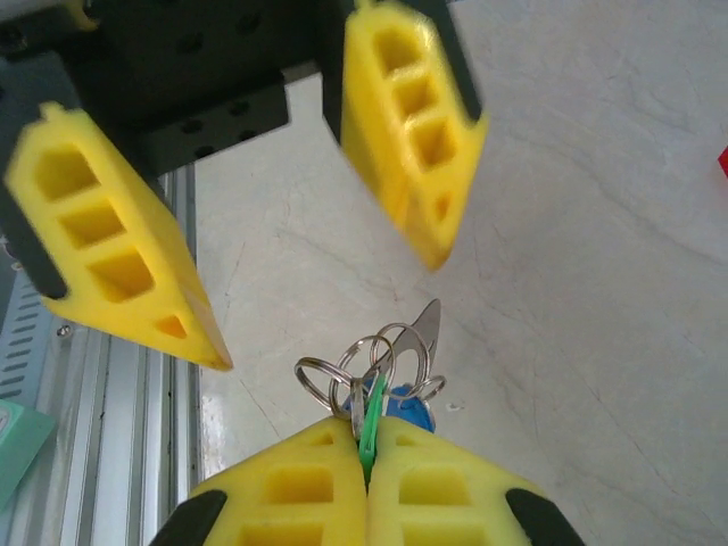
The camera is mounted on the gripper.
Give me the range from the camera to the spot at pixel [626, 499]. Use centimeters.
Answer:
~24.9 centimeters
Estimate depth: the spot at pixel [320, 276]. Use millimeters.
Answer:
~354 millimeters
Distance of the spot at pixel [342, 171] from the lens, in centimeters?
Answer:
~42.0 centimeters
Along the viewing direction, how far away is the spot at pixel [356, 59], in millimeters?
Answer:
~108 millimeters
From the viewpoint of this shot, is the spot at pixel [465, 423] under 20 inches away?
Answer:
yes
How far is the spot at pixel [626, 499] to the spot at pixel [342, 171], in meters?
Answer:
~0.327 meters
